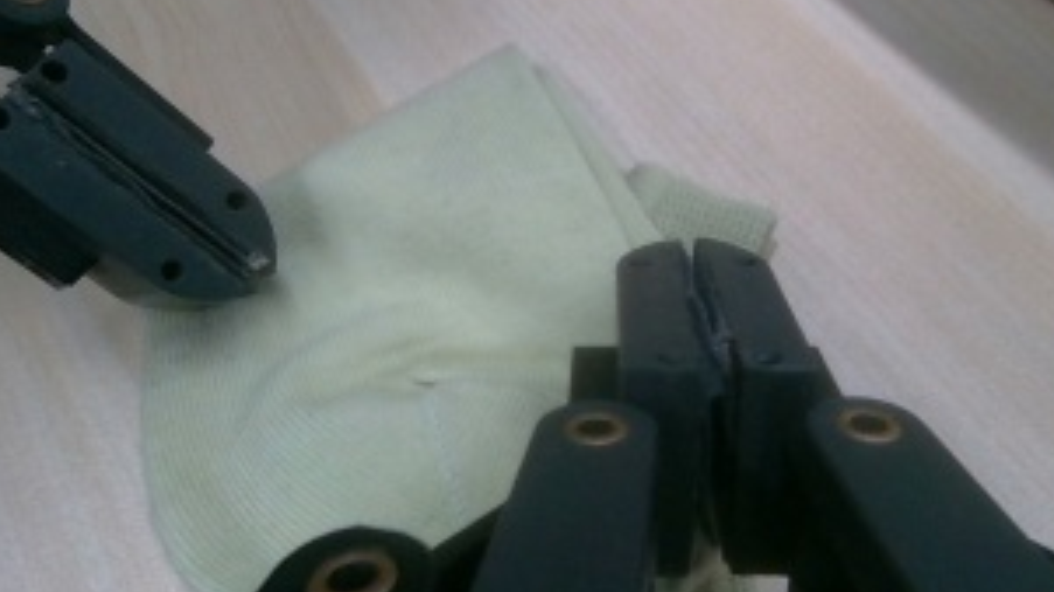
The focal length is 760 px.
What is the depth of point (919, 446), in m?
0.065
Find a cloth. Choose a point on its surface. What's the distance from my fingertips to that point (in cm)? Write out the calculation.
Where the fingertips would meet: at (675, 296), depth ~ 11.2 cm
Cloth: at (351, 394), depth ~ 11.4 cm
Forward = object depth - fingertip depth = 11.4 - 11.2 = 0.2 cm
Right of the fingertips ~ -4.8 cm
Down from the fingertips ~ 1.5 cm
Straight-line distance = sqrt(forward**2 + right**2 + down**2) = sqrt(0.2**2 + (-4.8)**2 + 1.5**2) = 5.0 cm
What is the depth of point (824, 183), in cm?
14.2
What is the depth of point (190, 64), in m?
0.164
